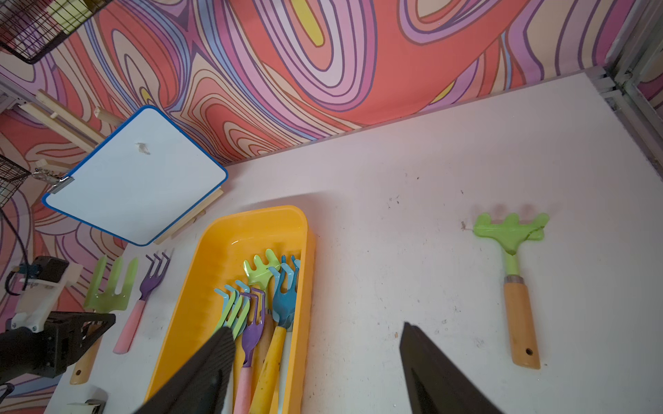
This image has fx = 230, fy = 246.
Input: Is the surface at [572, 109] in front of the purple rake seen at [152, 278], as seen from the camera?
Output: Yes
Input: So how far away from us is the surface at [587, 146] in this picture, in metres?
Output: 0.335 metres
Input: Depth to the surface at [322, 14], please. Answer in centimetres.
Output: 39.5 centimetres
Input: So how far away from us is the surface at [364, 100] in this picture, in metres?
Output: 0.502 metres
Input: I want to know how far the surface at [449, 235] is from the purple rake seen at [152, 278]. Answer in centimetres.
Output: 66.6 centimetres
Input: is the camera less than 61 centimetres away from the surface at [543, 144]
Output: Yes
